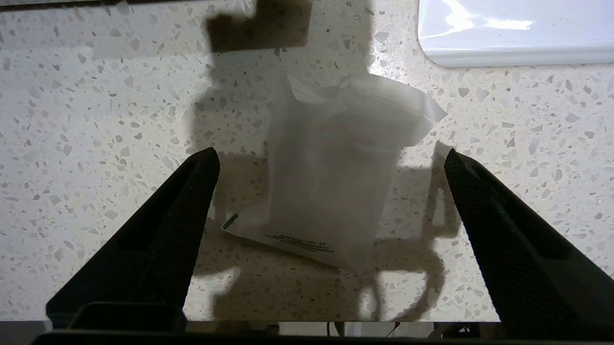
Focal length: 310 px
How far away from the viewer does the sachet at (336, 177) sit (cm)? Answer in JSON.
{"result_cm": 12.1}
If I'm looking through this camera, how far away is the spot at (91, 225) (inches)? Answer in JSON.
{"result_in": 6.1}
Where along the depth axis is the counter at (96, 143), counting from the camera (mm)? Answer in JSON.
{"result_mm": 142}
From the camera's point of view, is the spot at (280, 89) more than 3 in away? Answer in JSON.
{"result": true}
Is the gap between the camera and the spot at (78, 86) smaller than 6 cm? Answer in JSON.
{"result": false}
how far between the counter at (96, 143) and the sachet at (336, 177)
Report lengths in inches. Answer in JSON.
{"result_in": 4.3}
